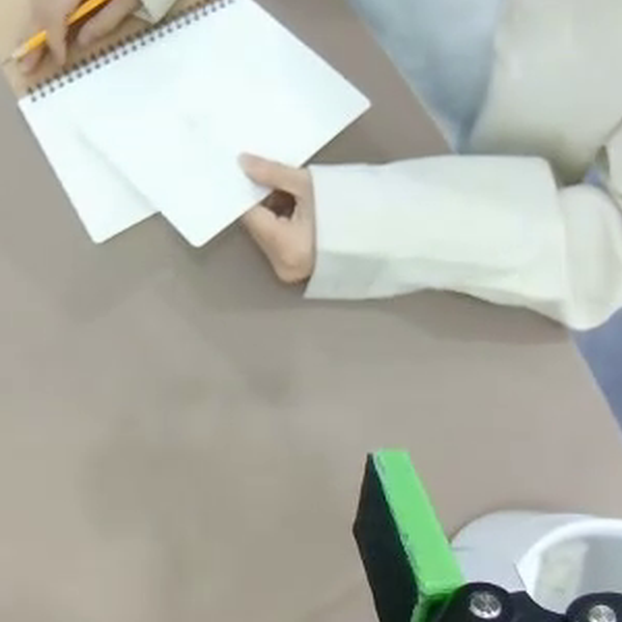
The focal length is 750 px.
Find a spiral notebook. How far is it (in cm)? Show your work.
Position in the image: (144, 127)
Endpoints: (60, 179), (305, 48)
Apparent size = sqrt((305 - 60)^2 + (179 - 48)^2) = 278 px
Physical size ≈ 22.6 cm
Depth = focal length * physical size / apparent size = 750 * 22.6 / 278 = 61.0 cm
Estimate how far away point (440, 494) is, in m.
0.52
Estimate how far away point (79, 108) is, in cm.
58.2
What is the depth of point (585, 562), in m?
0.48
